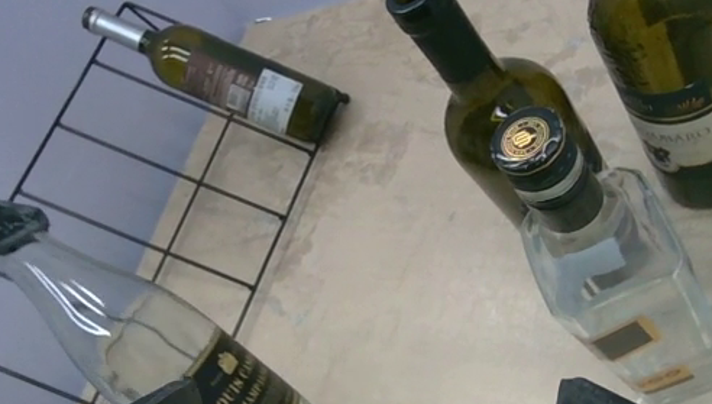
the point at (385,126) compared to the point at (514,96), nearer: point at (514,96)
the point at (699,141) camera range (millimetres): 384
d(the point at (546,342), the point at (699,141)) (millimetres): 188
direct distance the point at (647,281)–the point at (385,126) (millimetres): 468
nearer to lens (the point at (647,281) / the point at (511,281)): point at (647,281)
